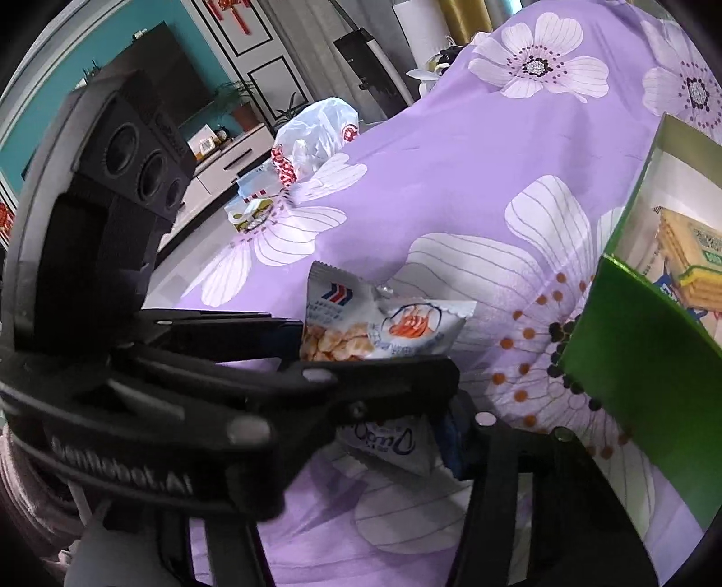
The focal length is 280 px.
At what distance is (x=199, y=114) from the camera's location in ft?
4.39

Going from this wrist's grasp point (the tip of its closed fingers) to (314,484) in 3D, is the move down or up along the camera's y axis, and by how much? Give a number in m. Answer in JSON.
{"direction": "down", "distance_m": 0.043}

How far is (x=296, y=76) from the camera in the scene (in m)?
1.53

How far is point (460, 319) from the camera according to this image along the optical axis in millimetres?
93

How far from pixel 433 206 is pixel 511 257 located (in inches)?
2.65

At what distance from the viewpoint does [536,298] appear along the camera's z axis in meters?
0.11

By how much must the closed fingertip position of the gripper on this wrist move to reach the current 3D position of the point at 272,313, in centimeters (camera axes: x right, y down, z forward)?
(-5.9, -2.6, 4.2)

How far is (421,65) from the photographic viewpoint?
69.4 centimetres

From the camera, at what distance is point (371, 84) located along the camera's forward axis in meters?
0.88

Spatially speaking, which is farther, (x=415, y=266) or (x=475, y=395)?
(x=415, y=266)

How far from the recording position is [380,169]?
0.23 meters

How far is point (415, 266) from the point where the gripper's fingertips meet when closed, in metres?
0.06

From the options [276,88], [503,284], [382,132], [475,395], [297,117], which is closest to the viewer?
[475,395]

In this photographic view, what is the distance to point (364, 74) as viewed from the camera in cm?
84.4

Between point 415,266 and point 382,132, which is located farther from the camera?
point 382,132

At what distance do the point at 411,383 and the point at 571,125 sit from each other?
0.981ft

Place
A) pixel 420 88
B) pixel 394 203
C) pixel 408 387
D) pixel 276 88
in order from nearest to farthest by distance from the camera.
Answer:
1. pixel 408 387
2. pixel 394 203
3. pixel 420 88
4. pixel 276 88

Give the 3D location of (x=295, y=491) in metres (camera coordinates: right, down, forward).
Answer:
(-0.029, 0.085, 0.098)

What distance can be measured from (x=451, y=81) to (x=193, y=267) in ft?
5.22

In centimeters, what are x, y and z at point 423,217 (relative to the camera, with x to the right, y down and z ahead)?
(3.9, -5.1, 17.2)

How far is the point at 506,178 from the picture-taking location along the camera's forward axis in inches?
6.66

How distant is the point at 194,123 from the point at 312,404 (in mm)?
2101

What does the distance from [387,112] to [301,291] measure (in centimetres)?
113.5

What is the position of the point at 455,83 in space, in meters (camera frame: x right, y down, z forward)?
(0.127, -0.294, 0.285)

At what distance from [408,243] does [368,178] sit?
100mm

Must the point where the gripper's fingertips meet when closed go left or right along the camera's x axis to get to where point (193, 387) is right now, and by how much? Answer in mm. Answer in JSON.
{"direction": "left", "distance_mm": 40}
